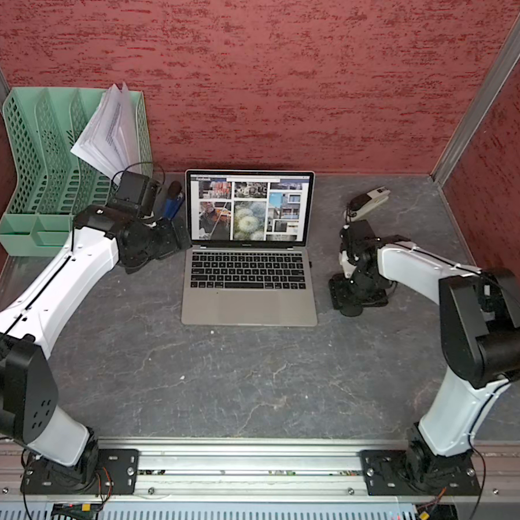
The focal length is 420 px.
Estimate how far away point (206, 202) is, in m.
1.007
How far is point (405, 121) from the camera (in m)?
1.129
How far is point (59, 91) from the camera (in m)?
1.049
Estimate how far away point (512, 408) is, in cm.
83.9
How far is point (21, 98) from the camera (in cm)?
105.2
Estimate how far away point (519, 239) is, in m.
0.949
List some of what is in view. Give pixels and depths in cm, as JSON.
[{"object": "white perforated cable duct", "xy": [266, 516], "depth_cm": 71.9}]
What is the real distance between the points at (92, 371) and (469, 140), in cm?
110.8
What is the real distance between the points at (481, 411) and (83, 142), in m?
0.855
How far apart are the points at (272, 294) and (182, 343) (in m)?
0.233
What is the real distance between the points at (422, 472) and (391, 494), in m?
0.100
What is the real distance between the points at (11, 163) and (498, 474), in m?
1.241
